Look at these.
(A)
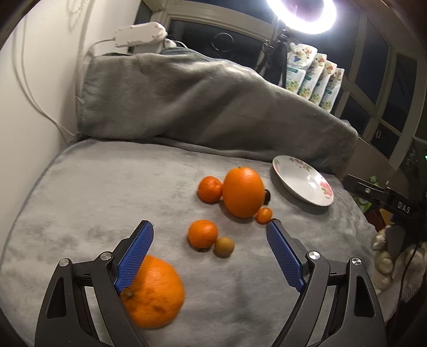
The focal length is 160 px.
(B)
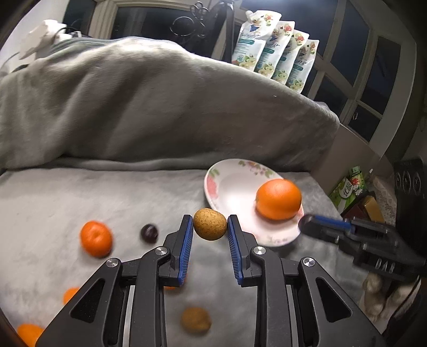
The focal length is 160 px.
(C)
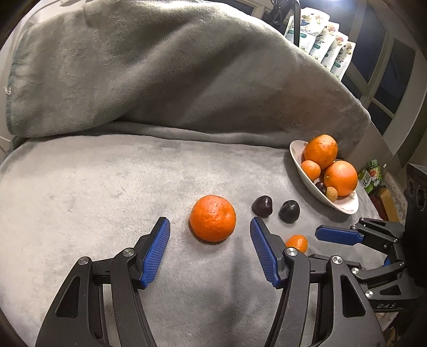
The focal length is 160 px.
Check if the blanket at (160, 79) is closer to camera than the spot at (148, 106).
yes
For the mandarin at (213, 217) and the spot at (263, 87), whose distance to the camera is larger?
spot at (263, 87)
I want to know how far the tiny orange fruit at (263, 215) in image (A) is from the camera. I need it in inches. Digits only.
9.5
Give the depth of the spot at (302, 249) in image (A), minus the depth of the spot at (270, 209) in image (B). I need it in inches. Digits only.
-5.8
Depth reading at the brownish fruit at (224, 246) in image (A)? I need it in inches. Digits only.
7.1
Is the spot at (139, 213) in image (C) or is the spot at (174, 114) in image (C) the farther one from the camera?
spot at (174, 114) in image (C)
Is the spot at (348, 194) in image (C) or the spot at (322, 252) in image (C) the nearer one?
spot at (322, 252) in image (C)
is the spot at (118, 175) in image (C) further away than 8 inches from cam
no
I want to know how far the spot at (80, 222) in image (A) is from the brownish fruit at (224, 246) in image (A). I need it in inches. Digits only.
7.6
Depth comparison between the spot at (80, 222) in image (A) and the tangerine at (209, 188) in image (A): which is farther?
tangerine at (209, 188) in image (A)
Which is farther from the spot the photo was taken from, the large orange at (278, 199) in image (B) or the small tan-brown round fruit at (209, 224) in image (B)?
large orange
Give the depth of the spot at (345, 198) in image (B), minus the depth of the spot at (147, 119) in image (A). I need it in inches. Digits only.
9.7
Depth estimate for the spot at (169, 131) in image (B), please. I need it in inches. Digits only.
9.5
